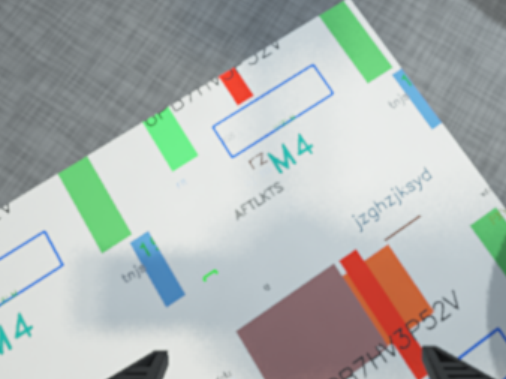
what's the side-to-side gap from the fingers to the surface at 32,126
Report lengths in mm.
left by 114 mm
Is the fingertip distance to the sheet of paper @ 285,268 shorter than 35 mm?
no
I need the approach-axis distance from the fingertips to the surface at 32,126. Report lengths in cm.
8.0 cm
